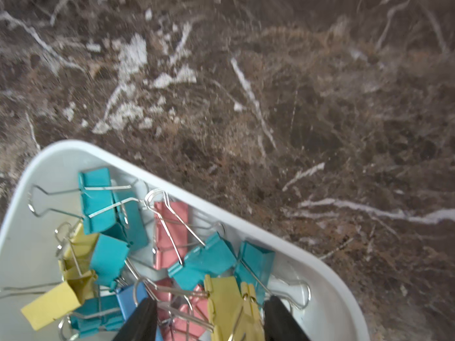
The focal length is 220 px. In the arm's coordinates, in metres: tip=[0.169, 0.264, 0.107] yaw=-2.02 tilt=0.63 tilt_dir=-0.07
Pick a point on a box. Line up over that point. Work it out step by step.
Box: at (10, 260)
Going straight down, the gripper lands at: (234, 267)
Error right in the picture ~ -0.169 m
Error up in the picture ~ 0.003 m
Picture right, in the arm's axes = (cos(yaw), sin(yaw)) = (cos(-2.02), sin(-2.02)) = (-0.434, -0.901)
Picture up, in the arm's axes = (-sin(yaw), cos(yaw)) = (0.901, -0.434)
Move = error right * picture right + error up * picture up = -0.169 * (-0.434, -0.901) + 0.003 * (0.901, -0.434) = (0.076, 0.151) m
New position = tip + move = (0.169, 0.264) + (0.076, 0.151) = (0.245, 0.415) m
Length of the move = sqrt(0.076**2 + 0.151**2) = 0.169 m
Lined up to begin with (within 0.02 m)? 0.169 >= 0.02, so no
